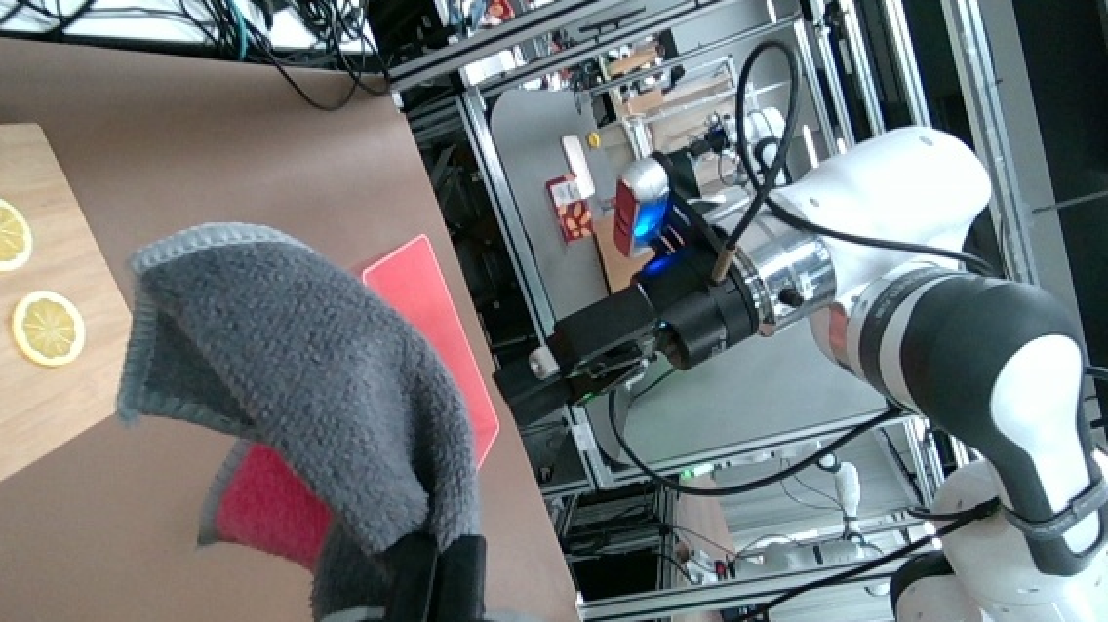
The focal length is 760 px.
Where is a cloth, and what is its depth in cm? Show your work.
Position in the image: (311, 383)
Endpoints: (143, 248), (443, 547)
Span in the image = sqrt((443 - 143)^2 + (547 - 248)^2) = 424 px
Actual span ≈ 8.7 cm
Distance = focal length * actual span / span in the image = 760 * 8.7 / 424 = 15.6 cm
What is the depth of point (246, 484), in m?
0.174
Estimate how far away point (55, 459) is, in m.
0.571
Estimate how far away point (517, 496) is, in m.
1.490
